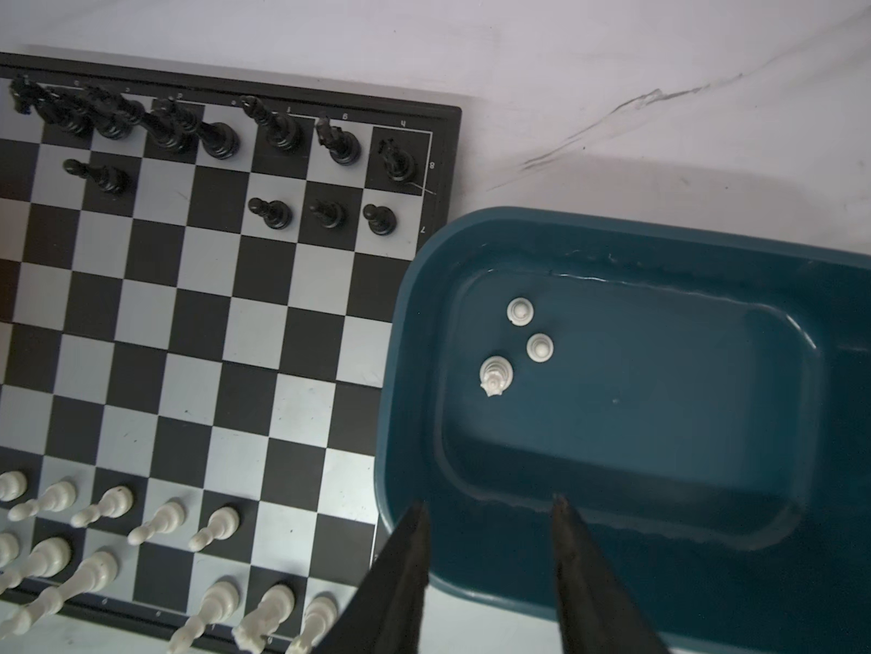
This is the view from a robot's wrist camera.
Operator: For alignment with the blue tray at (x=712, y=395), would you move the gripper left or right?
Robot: Right.
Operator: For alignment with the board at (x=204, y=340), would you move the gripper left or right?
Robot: Left.
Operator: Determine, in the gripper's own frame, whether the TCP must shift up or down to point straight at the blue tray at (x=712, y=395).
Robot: Down.
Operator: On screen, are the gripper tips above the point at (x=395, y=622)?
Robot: Yes.
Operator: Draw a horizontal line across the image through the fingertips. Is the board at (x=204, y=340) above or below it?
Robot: Above.
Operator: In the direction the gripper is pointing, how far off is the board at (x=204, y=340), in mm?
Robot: 129 millimetres.
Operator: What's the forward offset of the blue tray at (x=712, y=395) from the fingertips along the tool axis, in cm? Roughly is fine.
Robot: 11 centimetres.
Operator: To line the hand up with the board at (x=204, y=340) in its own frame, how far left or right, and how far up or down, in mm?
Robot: 167 millimetres to the left / 27 millimetres down.
